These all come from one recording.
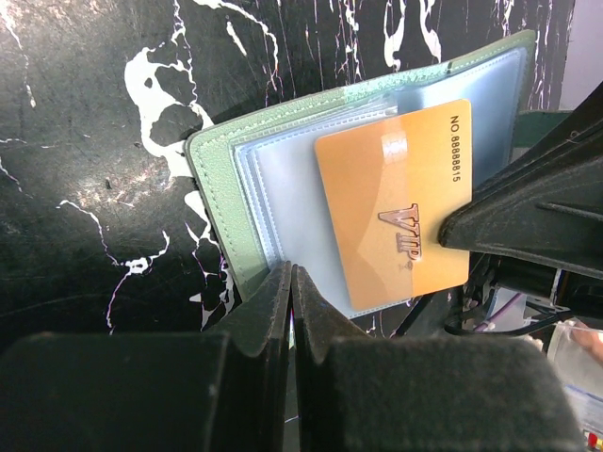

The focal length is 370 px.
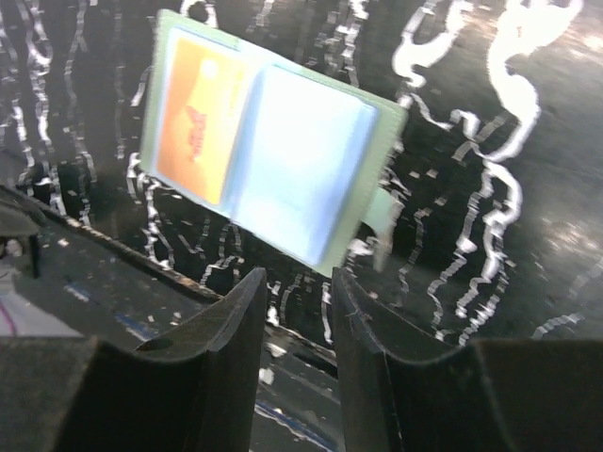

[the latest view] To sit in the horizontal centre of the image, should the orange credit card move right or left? right
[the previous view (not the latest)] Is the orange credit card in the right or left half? right
